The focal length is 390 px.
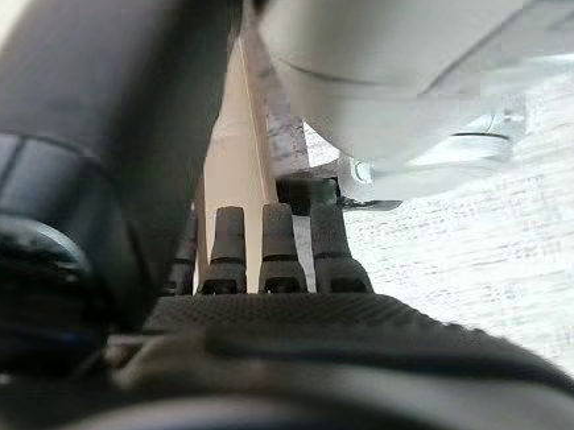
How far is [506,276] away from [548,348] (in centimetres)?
10.4

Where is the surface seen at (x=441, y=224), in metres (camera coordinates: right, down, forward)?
(0.209, 0.012, 0.601)

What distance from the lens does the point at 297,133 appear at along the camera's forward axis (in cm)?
64.2

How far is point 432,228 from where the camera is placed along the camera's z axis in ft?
1.979

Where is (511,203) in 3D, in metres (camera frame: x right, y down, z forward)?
(0.291, -0.016, 0.590)

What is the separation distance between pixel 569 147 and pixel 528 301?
20.7 cm

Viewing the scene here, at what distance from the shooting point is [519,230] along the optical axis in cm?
58.9

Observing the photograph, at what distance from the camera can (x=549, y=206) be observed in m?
0.585

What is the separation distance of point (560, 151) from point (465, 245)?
0.552ft

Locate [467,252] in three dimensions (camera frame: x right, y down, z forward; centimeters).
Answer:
(24.0, 5.0, 59.8)

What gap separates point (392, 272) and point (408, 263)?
25 mm

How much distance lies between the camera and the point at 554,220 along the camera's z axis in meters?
0.584

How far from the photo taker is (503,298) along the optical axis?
1.950ft

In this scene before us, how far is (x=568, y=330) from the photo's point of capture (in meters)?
0.586

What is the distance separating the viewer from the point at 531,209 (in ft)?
1.927

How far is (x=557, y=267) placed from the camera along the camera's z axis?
1.920 feet
